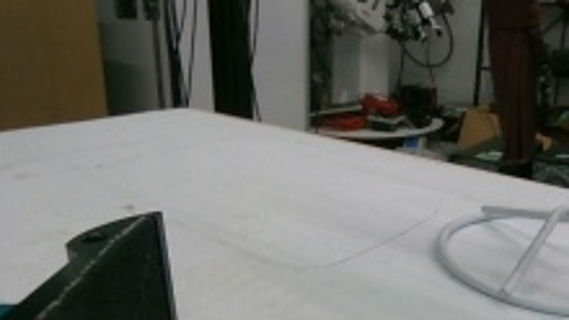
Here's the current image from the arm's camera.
camera-to-pixel (482, 91) distance	3.41 m
more distant of pixel (249, 305) / pixel (210, 29)	pixel (210, 29)
farther target (pixel (140, 16), pixel (461, 86))	pixel (461, 86)
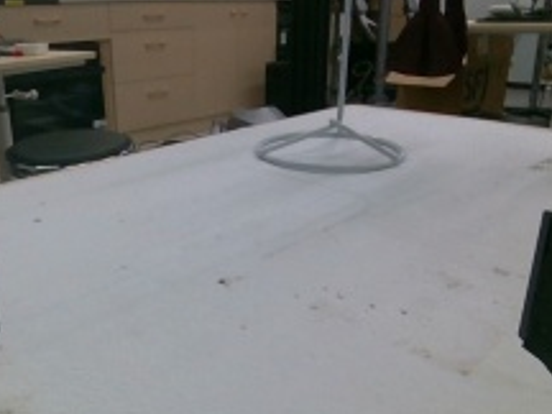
camera-to-pixel (203, 282) distance	0.29 m
more distant of pixel (476, 325) / pixel (353, 405)	pixel (476, 325)
farther target (pixel (261, 310), pixel (16, 351))	pixel (261, 310)
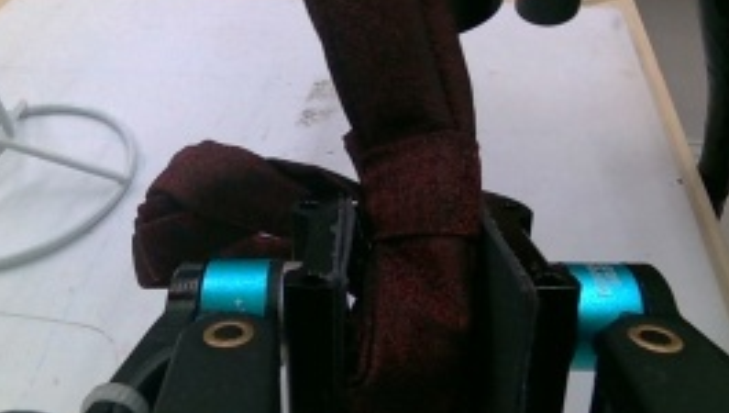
camera-to-pixel (438, 306) distance	0.09 m
more distant of pixel (53, 9) / pixel (213, 356)	pixel (53, 9)
farther target (pixel (229, 268), pixel (631, 367))	pixel (229, 268)
